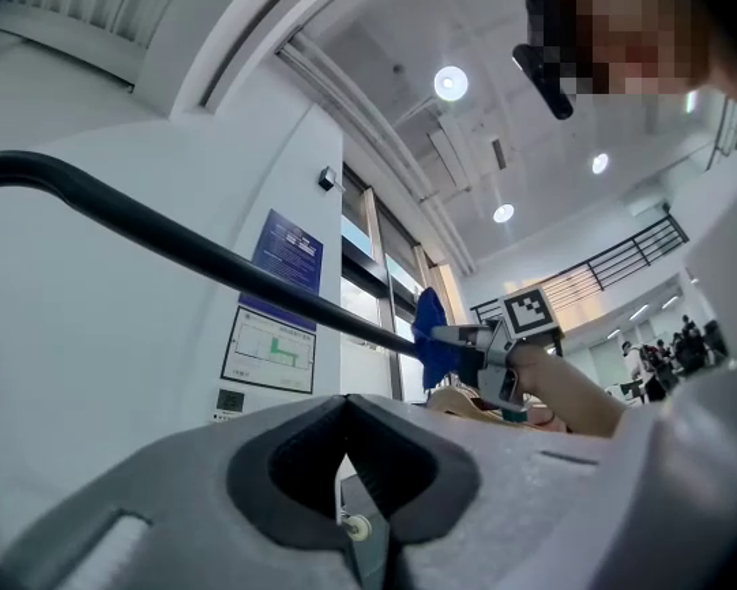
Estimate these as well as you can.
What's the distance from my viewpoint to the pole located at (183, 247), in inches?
4.0

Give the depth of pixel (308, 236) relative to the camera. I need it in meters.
0.910

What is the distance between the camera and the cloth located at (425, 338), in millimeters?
337

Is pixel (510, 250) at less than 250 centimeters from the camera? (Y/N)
N

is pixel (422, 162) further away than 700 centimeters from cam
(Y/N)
N

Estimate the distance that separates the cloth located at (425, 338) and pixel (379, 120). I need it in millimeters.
3357

